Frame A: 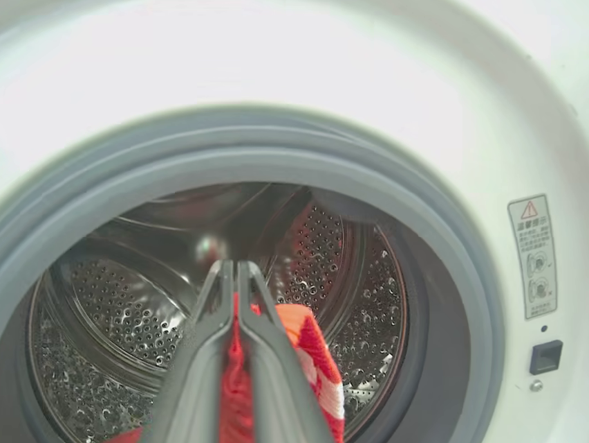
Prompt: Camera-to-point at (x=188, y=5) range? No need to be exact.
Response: Close to 133 mm.

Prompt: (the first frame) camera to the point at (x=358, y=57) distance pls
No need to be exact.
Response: The camera is 152 mm from the point at (x=358, y=57).

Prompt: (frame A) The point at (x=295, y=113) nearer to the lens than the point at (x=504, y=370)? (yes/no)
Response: Yes.

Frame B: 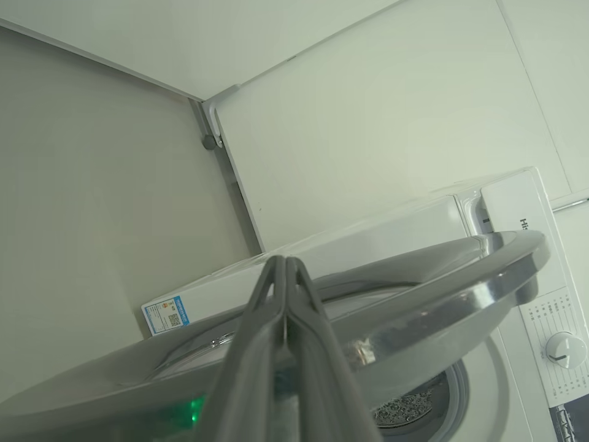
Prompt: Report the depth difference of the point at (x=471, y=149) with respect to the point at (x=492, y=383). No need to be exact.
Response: It's 235 mm farther away.

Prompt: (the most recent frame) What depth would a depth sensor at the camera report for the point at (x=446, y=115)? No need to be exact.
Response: Depth: 673 mm.

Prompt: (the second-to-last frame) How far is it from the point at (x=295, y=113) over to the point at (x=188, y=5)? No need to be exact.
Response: I get 61 mm.

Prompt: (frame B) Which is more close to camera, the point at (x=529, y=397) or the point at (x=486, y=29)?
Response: I'd say the point at (x=529, y=397).

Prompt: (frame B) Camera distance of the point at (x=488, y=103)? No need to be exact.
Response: 641 mm.

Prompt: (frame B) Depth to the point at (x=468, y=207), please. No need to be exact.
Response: I'd say 384 mm.

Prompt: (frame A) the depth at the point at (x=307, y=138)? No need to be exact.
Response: 149 mm or so.

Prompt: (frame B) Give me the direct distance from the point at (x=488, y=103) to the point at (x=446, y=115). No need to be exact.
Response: I'd say 84 mm.

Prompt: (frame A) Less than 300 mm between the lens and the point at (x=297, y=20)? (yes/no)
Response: Yes.

